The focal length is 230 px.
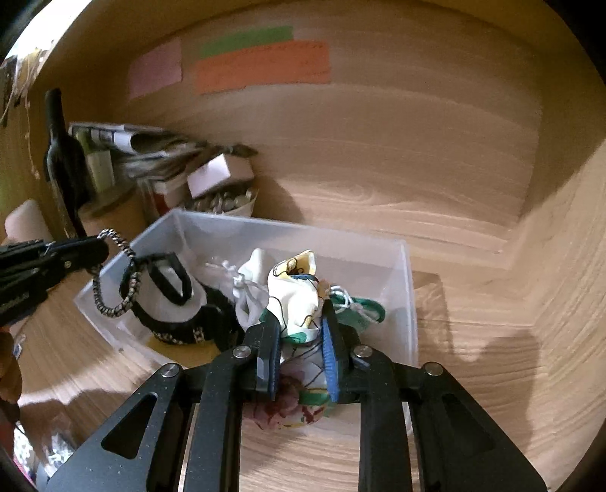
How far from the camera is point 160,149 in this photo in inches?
10.62

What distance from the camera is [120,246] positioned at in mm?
147

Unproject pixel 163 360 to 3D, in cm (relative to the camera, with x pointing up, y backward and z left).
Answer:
(-6.0, -10.4, 7.4)

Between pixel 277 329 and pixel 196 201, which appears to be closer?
pixel 277 329

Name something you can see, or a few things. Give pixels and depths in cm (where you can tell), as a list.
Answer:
- black strap [174,280]: 19.0 cm
- wooden side wall [568,265]
- floral cloth [295,299]: 10.4 cm

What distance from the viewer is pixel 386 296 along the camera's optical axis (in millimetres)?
217

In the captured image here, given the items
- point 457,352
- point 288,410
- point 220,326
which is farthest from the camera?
point 457,352

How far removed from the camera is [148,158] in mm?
245

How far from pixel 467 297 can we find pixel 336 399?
24.9cm

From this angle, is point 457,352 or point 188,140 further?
point 188,140

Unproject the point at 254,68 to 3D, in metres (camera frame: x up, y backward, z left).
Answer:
(0.248, -0.241, 0.058)

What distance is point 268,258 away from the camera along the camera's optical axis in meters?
0.179

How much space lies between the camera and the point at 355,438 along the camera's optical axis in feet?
0.405

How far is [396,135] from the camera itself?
25.0 cm

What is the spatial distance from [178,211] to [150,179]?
0.276 feet

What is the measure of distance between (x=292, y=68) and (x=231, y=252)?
24.5cm

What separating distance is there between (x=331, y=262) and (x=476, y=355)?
0.180 meters

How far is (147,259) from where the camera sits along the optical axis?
18.2 centimetres
